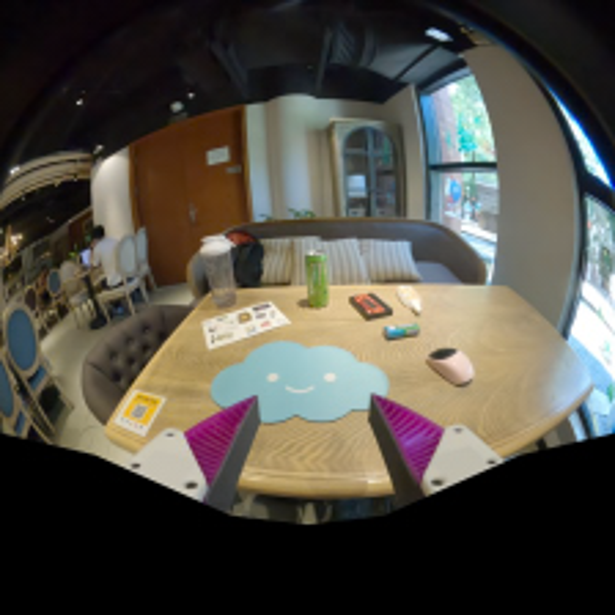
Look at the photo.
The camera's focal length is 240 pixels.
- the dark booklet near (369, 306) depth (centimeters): 61.8
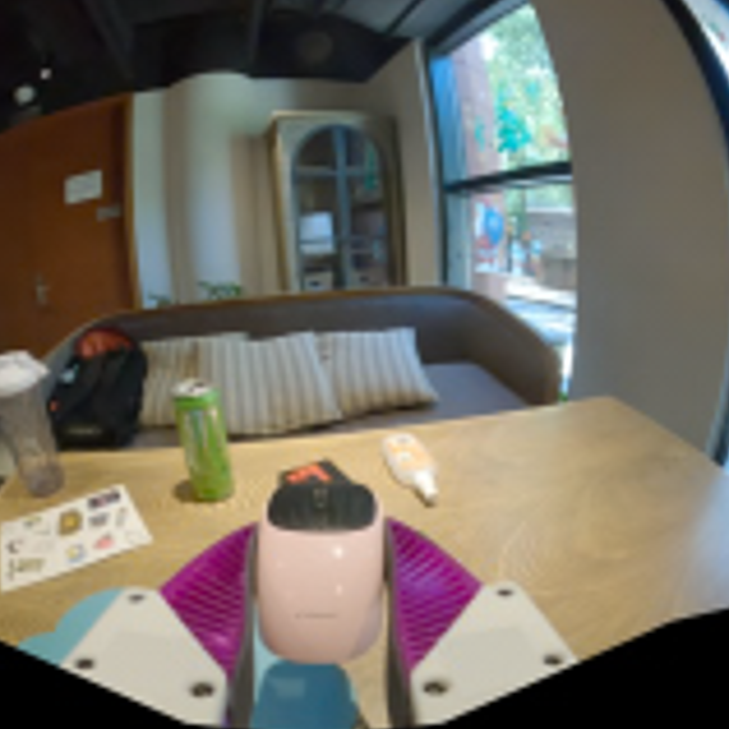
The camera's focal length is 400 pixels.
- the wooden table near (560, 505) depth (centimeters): 44.5
